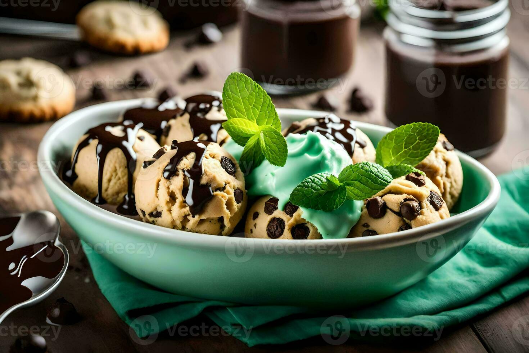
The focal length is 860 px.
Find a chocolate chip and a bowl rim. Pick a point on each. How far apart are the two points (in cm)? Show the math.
Chocolate chip: at (62, 313), depth ≈ 38.1 cm
Bowl rim: at (243, 241), depth ≈ 35.3 cm
Difference in the image plane ≈ 8.8 cm
Depth difference = 38.1 - 35.3 = 2.8 cm
Distance = sqrt(difference in the image plane^2 + depth difference^2) = sqrt(8.8^2 + 2.8^2) = 9.2 cm
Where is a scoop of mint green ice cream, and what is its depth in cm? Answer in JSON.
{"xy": [297, 170], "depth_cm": 38.9}
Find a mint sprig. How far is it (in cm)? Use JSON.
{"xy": [340, 186], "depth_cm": 37.5}
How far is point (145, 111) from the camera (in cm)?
45.6
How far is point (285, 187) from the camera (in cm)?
38.5
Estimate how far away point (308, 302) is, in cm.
37.9
